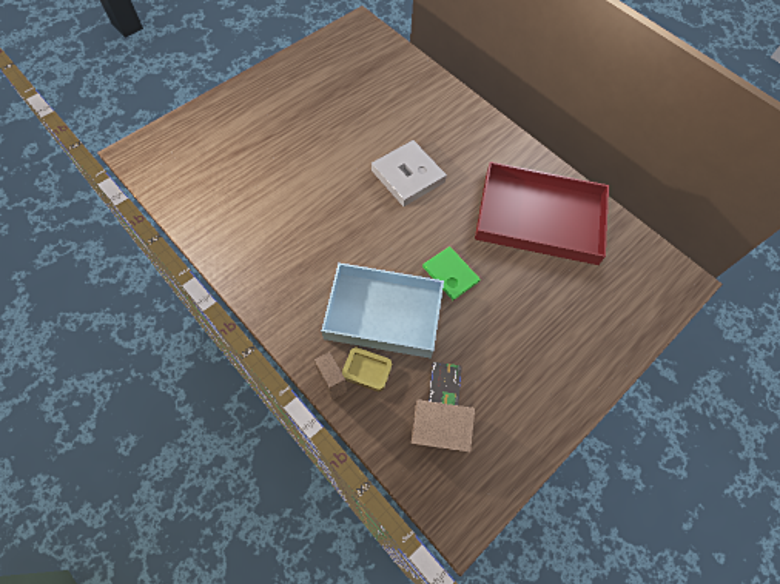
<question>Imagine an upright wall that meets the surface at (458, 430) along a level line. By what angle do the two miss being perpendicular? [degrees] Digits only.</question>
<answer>12</answer>
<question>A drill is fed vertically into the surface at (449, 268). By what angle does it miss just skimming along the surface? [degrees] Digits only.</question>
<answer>90</answer>
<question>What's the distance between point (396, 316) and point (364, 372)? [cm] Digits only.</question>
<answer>13</answer>
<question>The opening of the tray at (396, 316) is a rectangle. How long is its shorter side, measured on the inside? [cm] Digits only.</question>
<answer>14</answer>
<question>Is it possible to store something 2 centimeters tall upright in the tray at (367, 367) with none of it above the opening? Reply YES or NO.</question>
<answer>NO</answer>
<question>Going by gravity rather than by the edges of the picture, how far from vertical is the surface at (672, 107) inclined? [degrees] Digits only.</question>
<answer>0</answer>
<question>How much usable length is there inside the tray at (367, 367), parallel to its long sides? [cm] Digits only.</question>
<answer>6</answer>
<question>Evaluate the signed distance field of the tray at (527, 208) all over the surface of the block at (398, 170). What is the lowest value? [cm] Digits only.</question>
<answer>9</answer>
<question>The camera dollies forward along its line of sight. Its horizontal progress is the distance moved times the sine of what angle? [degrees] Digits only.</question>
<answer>26</answer>
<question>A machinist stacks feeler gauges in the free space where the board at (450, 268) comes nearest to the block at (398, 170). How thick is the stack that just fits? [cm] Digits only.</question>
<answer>14</answer>
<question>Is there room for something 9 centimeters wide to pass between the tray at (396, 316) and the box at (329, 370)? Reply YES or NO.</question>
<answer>NO</answer>
